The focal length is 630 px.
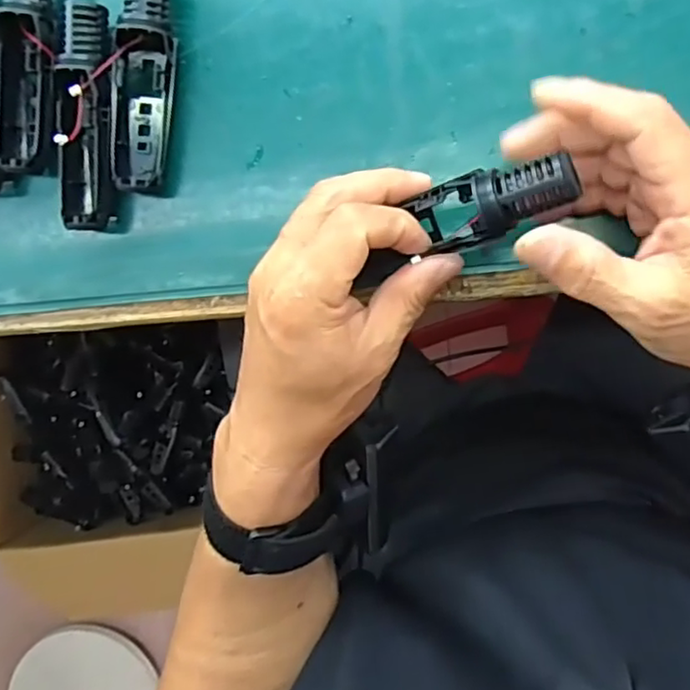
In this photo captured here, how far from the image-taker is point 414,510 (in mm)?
420

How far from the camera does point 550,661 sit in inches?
10.43

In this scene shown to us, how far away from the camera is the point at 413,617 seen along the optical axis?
1.066 ft

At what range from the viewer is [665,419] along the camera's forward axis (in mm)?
303

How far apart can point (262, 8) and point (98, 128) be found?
11.2 cm

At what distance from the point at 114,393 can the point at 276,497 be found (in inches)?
26.35

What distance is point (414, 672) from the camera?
0.291 meters

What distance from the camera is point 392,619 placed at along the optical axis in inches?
13.12

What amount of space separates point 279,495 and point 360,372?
0.068m

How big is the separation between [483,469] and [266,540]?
19.0cm

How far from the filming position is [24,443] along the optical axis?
3.334ft

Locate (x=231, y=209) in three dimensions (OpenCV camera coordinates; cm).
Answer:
(-6.2, -7.9, 35.7)

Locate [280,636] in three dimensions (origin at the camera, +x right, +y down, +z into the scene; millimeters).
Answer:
(-30, 142, 347)

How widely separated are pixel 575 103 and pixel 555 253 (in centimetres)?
6.0

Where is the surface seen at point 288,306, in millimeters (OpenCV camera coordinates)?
(-22, -17, 263)

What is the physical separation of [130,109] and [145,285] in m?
0.099

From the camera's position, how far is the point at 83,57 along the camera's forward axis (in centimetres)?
33.5

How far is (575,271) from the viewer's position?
24.3cm
